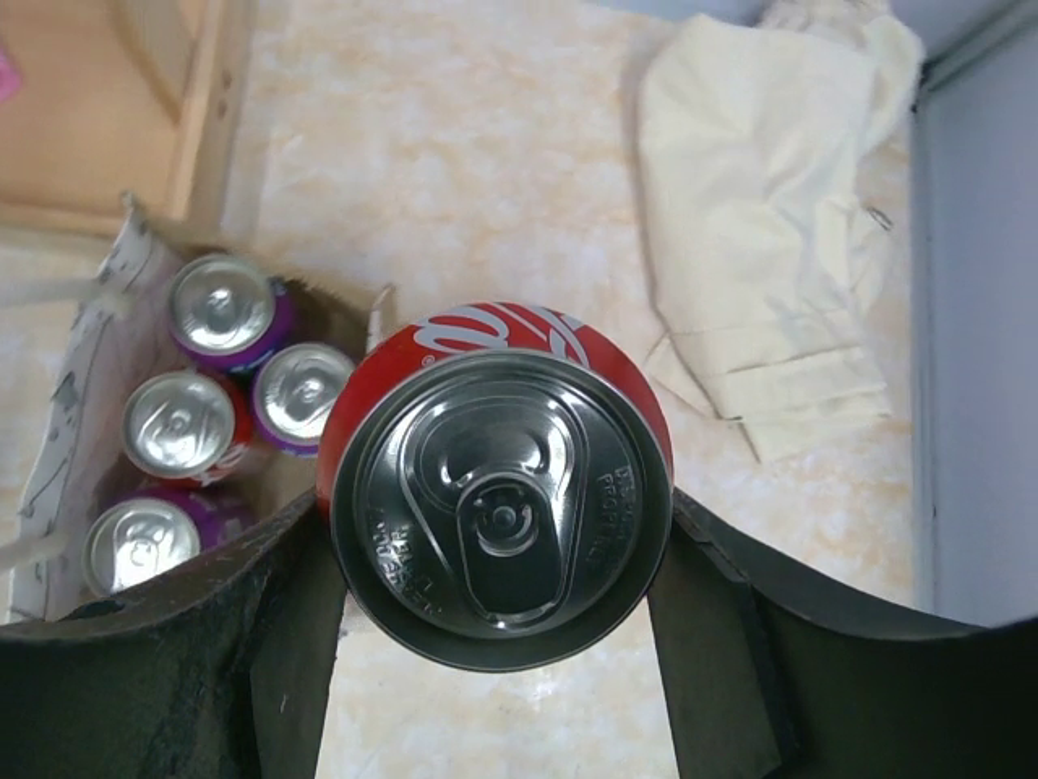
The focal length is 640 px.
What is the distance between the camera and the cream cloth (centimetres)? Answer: 48.4
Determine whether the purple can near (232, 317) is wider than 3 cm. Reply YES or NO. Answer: YES
